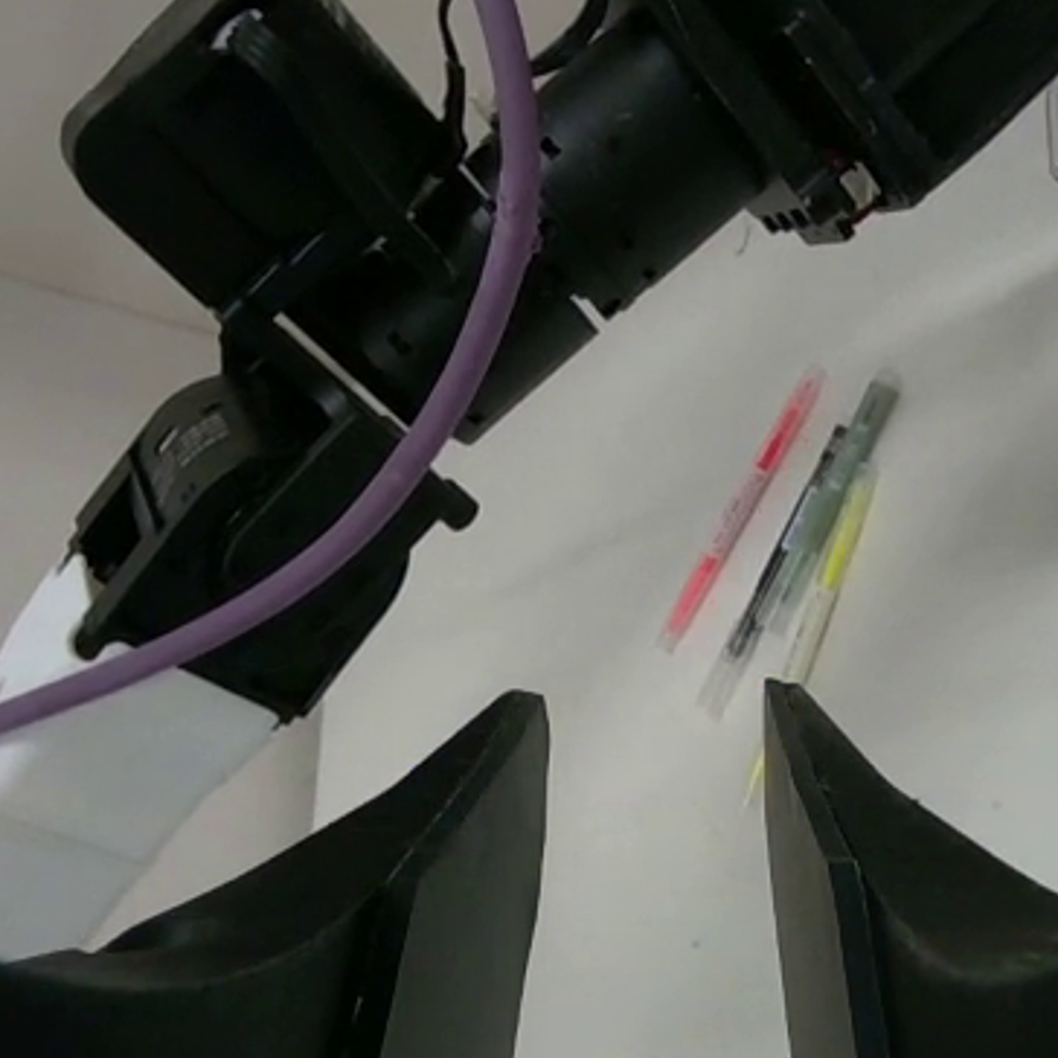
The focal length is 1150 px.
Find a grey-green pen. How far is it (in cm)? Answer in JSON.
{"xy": [821, 513], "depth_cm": 48.3}
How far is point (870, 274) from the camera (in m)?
0.50
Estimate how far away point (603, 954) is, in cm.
55.2
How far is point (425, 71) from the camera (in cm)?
70.2
